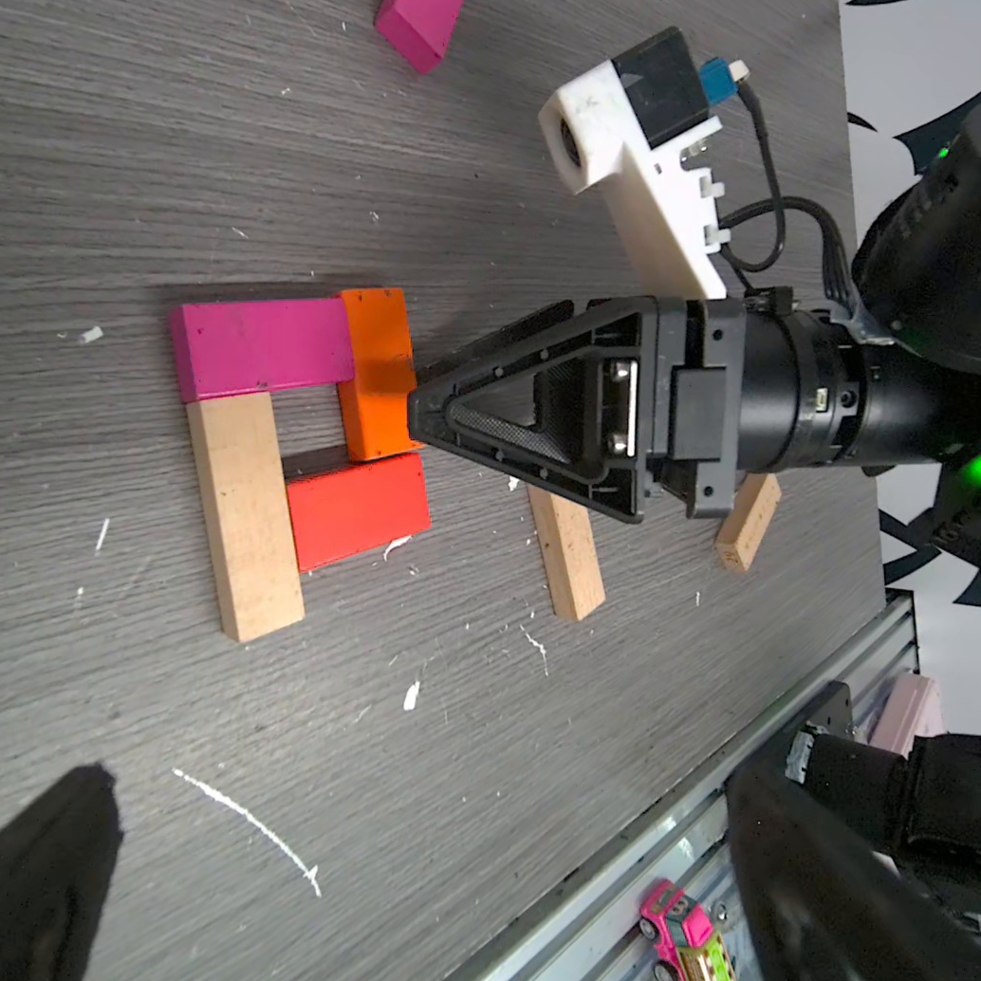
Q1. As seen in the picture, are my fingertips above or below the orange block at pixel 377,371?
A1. below

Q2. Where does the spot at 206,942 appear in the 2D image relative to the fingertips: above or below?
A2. below

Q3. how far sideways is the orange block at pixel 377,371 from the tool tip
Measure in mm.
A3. 11 mm left

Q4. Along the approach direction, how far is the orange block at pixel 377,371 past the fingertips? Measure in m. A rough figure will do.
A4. 0.17 m

